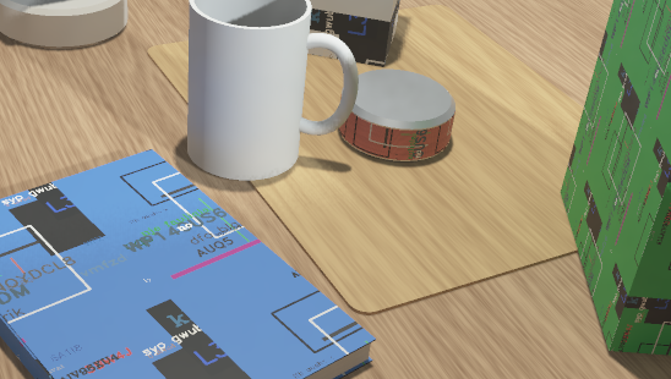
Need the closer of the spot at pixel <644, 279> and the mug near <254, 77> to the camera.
the spot at pixel <644, 279>
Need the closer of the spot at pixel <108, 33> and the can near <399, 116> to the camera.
the can near <399, 116>
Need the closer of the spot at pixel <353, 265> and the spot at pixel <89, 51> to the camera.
the spot at pixel <353, 265>
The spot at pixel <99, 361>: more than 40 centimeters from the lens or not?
yes
